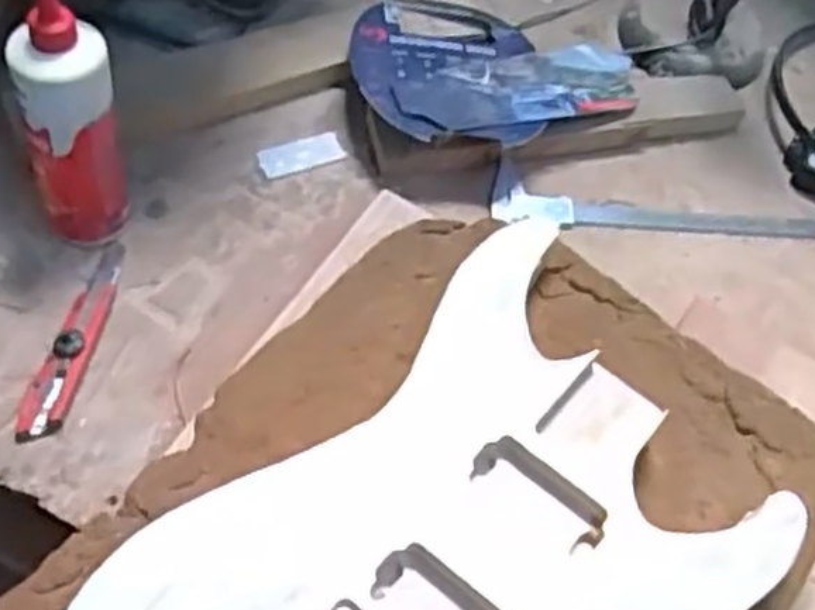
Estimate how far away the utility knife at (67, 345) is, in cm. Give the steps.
Opposite edges: (117, 243), (29, 442)
Actual span parallel to the image plane: about 16.3 cm
Span in pixels = sqrt((117 - 29)^2 + (442 - 243)^2) = 218 px
Focal length: about 1030 px
Depth = focal length * actual span / span in pixels = 1030 * 16.3 / 218 = 77.0 cm
